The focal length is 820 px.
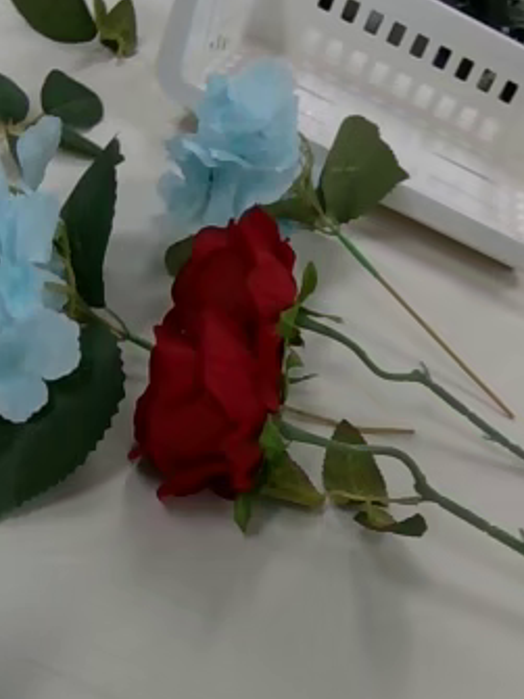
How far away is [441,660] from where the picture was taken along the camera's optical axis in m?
0.353

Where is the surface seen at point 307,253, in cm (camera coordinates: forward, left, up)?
(58.9, -3.3, 6.6)

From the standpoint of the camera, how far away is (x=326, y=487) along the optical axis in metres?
0.411

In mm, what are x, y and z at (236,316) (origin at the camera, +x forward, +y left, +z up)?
(409, 12, 15)

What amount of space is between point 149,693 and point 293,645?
2.63 inches

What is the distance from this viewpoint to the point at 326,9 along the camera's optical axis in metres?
0.846

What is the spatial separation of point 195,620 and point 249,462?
70 millimetres

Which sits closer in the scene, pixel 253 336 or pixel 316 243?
pixel 253 336

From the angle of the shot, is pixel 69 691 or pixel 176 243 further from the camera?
pixel 176 243

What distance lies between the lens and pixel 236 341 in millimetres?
374

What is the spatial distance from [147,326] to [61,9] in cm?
36.9

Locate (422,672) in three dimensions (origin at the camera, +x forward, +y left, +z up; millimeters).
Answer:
(345, -71, -143)

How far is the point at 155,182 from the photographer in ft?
1.930

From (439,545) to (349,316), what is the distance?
187 millimetres

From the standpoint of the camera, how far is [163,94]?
703 millimetres

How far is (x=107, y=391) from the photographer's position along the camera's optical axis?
35.9cm

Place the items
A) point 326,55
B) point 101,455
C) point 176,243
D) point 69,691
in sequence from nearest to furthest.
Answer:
point 69,691, point 101,455, point 176,243, point 326,55

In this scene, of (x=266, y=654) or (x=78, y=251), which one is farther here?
(x=78, y=251)

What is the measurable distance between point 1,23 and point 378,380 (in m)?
0.433

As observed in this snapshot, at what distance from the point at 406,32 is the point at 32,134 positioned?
0.523 meters

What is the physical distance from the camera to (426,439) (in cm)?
47.6

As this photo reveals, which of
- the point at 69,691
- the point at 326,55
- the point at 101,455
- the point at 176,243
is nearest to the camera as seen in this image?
the point at 69,691

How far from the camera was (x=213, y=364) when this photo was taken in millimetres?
350
